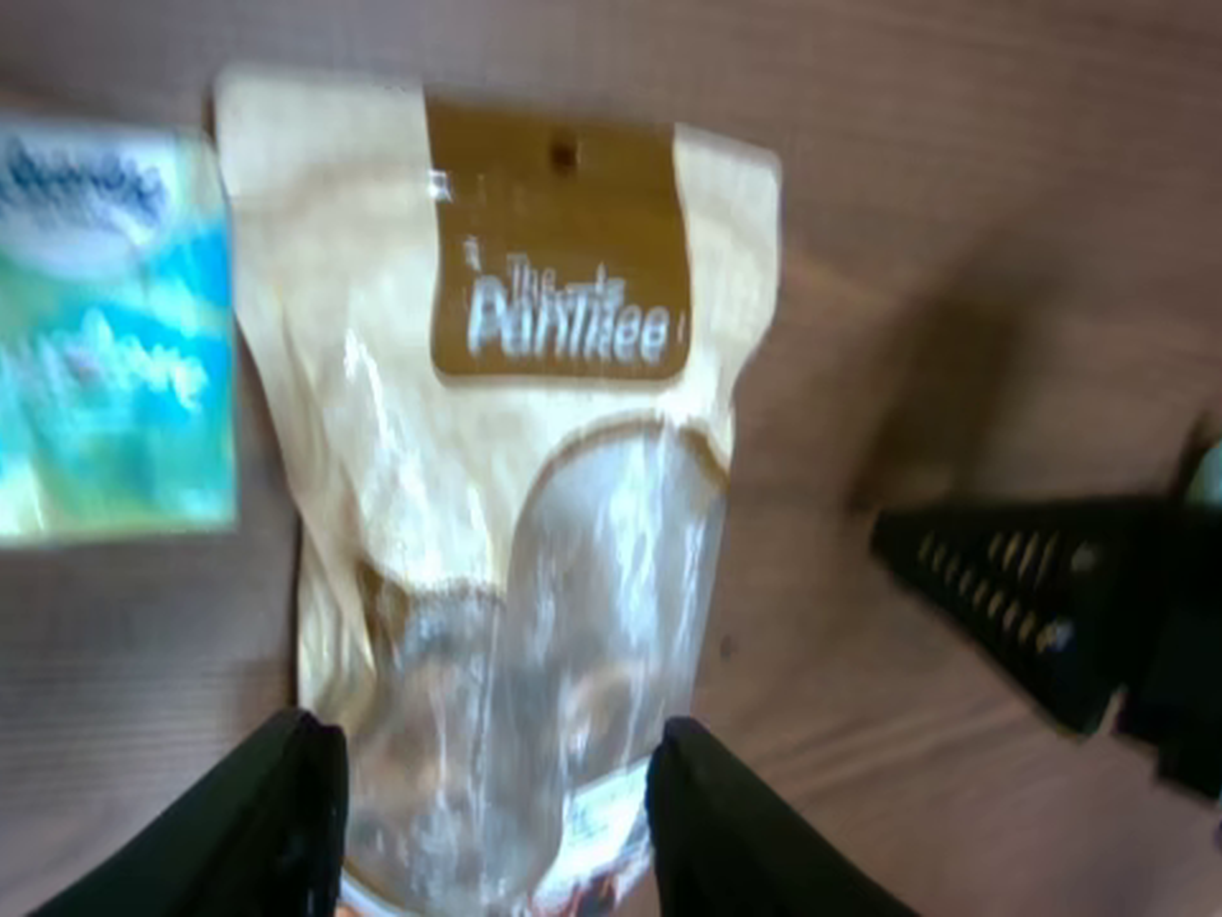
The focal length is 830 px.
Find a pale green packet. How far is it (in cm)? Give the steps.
Position in the image: (64, 212)
Endpoints: (53, 120), (90, 536)
Apparent size = sqrt((90 - 53)^2 + (536 - 120)^2) = 418 px
Actual size: about 7.4 cm
Depth = focal length * actual size / apparent size = 830 * 7.4 / 418 = 14.7 cm
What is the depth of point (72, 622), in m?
0.185
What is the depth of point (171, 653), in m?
0.196
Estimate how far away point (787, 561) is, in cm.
27.4
